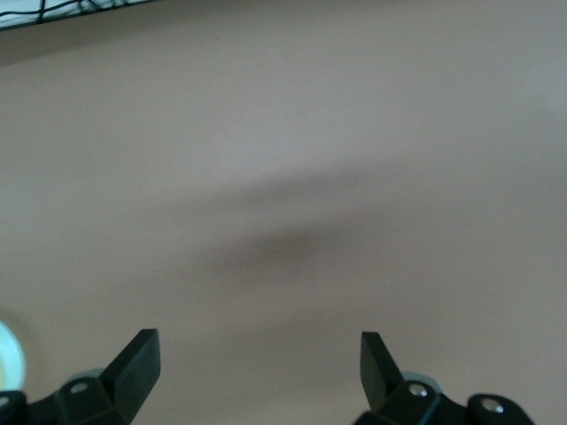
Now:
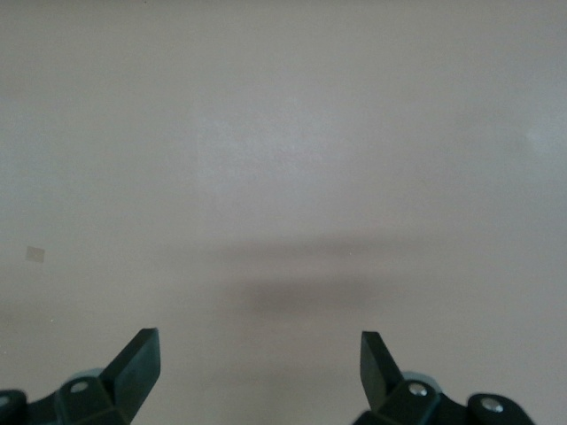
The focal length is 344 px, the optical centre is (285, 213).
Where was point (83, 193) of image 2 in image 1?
[187, 272]
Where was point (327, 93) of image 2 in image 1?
[453, 110]
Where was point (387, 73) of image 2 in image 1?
[521, 73]
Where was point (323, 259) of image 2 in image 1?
[469, 299]
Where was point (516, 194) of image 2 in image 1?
out of view
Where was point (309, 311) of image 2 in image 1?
[459, 356]
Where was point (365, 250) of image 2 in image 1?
[514, 280]
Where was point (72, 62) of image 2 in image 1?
[147, 124]
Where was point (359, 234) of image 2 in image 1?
[505, 264]
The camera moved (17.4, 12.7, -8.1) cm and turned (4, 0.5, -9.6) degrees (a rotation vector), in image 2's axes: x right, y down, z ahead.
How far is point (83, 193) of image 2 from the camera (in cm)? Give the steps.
Same point in image 1: (187, 272)
Lens distortion: small
With the camera's turn undone = (187, 272) rotated by (-4, -0.5, 9.6) degrees = (172, 279)
Parallax in x = 172 - 83 = 89 px
Pixels from centre = 172 - 285 = -113 px
Depth = (focal length * move right - pixels from centre * move ahead) / parallax = (344 * 17.4 - (-113) * (-8.1)) / 89 = (5985.6 - 915.3) / 89 = 5070.3 / 89 = 57.0 cm
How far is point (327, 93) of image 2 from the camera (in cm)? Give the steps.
Same point in image 1: (453, 110)
Lens distortion: small
With the camera's turn undone = (453, 110) rotated by (-4, -0.5, 9.6) degrees = (459, 164)
Parallax in x = 459 - 327 = 132 px
Pixels from centre = 459 - 285 = 174 px
Depth = (focal length * move right - pixels from centre * move ahead) / parallax = (344 * 17.4 - 174 * (-8.1)) / 132 = (5985.6 - (-1409.4)) / 132 = 7395 / 132 = 56.0 cm
